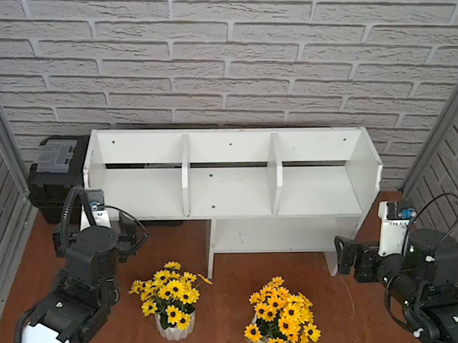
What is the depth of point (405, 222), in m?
0.62
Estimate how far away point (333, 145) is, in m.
0.88
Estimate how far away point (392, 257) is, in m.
0.65
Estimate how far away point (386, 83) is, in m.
1.00
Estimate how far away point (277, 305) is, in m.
0.81
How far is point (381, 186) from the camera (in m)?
0.79
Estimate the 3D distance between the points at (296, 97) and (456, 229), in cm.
54.1
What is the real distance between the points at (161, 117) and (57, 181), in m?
0.33
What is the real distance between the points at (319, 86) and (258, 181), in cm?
32.9
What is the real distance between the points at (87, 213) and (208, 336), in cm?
46.6
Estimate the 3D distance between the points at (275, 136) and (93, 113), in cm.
52.2
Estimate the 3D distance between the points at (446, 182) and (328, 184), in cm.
42.6
